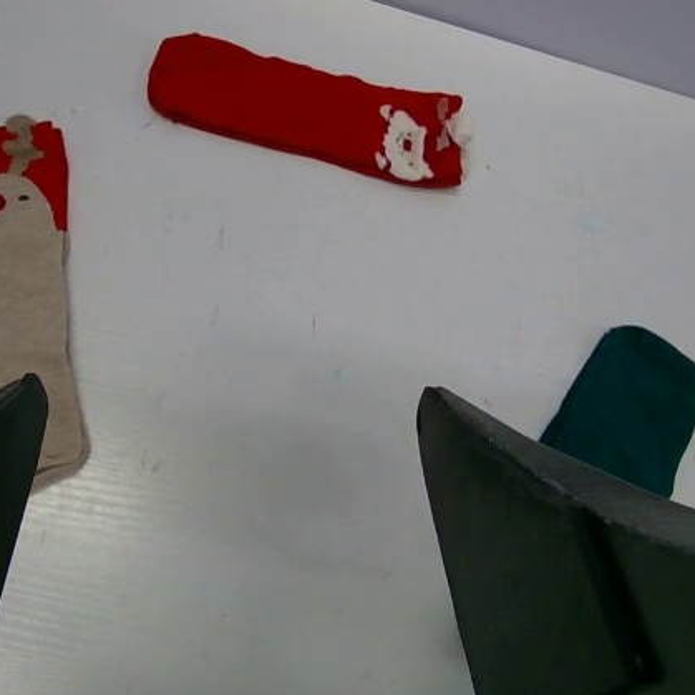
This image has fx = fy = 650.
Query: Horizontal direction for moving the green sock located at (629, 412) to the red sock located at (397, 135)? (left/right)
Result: left
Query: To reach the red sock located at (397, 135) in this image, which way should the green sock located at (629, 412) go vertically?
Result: up
